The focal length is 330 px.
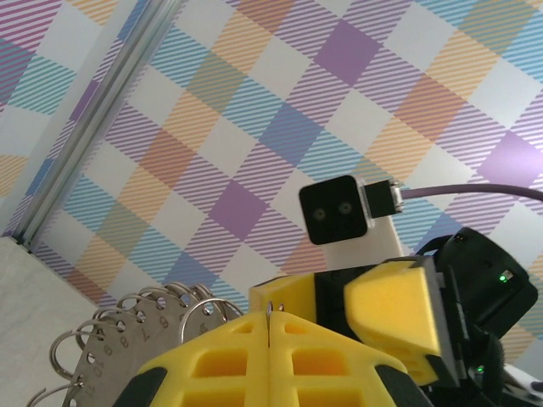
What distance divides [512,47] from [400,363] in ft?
2.27

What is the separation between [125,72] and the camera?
2.075ft

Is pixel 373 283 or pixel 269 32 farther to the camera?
pixel 269 32

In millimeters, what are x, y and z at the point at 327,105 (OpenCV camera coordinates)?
(110, -181, 609)

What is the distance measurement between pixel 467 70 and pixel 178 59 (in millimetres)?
525

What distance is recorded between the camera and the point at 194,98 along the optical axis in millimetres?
644

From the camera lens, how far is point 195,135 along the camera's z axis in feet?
2.13

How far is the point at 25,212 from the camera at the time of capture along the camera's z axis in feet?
2.19

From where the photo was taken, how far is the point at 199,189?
0.66 m

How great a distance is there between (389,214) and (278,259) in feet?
1.47

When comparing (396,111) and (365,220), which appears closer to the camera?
(365,220)

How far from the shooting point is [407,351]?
0.406 feet

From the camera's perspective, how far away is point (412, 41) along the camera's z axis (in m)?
0.58

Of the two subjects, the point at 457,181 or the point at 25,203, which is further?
the point at 25,203

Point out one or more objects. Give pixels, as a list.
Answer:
- keyring [144, 331]

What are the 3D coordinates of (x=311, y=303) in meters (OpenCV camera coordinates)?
(0.025, 0.056, 0.186)

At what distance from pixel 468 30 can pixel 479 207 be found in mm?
305

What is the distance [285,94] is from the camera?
2.027 feet
